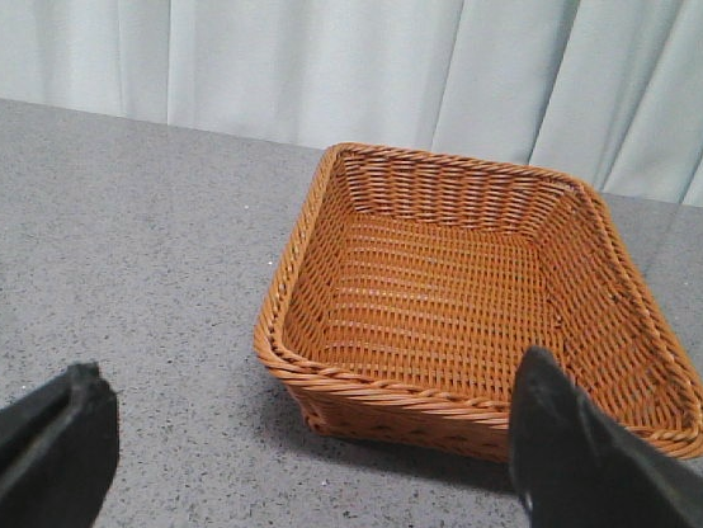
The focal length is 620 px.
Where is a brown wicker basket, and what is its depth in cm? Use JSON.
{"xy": [429, 265], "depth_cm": 52.2}
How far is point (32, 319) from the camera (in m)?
0.420
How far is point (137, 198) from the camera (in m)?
0.584
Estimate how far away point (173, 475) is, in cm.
32.7
